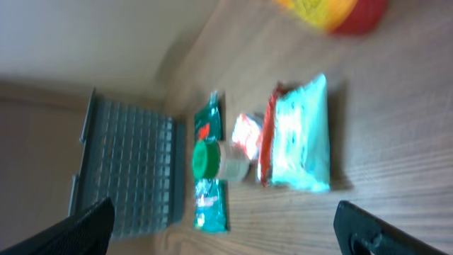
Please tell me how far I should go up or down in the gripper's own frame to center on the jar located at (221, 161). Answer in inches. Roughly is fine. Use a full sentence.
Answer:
The up/down move of the end effector in its own frame that lines it up with the jar located at (221, 161) is 5 inches down.
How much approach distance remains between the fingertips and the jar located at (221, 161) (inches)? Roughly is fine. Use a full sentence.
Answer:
Depth-wise, along the approach, the jar located at (221, 161) lies in front of the fingers by 9 inches.
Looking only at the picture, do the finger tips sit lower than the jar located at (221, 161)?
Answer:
Yes.
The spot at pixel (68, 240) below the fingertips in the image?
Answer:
Yes.
